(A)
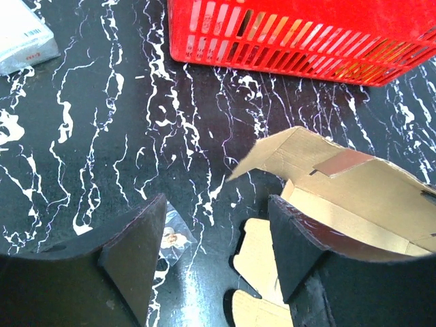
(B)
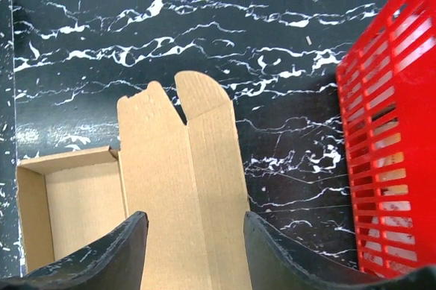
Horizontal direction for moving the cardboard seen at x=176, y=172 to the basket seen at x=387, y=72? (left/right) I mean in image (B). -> Right.
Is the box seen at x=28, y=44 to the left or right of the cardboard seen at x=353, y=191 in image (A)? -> Left.
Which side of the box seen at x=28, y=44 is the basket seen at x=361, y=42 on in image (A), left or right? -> Right.
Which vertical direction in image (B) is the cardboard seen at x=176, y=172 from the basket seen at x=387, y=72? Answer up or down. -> Down.
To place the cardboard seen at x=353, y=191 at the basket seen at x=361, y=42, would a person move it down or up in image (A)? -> Up.
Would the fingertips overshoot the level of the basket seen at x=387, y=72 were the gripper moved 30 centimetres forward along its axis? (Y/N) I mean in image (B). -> Y.
